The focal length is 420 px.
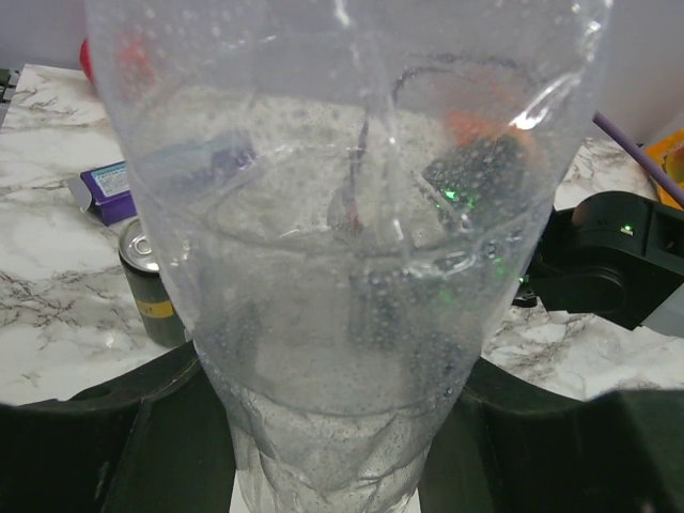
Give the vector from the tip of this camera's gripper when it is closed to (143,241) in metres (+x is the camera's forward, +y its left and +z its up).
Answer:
(0.150, 0.138, 0.034)

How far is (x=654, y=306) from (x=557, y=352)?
0.30 m

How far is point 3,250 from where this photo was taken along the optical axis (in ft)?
1.36

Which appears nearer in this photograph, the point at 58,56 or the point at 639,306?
the point at 639,306

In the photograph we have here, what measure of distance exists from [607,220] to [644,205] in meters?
0.03

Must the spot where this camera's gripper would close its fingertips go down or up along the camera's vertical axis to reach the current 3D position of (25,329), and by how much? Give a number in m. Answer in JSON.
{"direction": "down", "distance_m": 0.044}

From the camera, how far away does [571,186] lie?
29.21 inches

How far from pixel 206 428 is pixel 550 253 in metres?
0.27

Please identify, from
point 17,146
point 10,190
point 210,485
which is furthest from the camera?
point 17,146

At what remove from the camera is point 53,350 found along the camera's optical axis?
1.245ft

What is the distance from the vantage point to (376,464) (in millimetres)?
64

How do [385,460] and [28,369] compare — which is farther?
[28,369]

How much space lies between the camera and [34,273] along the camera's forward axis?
0.41 m

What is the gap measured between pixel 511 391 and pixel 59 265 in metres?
0.47

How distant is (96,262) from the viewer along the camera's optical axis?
0.43m

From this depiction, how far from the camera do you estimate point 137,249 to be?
0.29m

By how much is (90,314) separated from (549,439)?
45.0 centimetres

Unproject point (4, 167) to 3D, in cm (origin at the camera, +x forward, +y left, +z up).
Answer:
(46.3, 38.0, 10.5)

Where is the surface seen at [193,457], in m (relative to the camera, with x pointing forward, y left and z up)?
(0.086, 0.031, -0.040)

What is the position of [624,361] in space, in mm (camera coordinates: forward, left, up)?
(557, -377, -135)

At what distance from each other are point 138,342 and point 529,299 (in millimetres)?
355

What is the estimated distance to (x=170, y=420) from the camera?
0.07 metres

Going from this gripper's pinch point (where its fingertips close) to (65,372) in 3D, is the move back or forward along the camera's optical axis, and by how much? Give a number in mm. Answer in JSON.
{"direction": "forward", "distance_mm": 223}

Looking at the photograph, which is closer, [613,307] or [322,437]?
[322,437]

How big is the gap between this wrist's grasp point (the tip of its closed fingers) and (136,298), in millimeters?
243

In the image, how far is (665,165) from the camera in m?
0.78

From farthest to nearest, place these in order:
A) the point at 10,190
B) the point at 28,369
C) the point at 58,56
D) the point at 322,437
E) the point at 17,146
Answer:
the point at 58,56 → the point at 17,146 → the point at 10,190 → the point at 28,369 → the point at 322,437
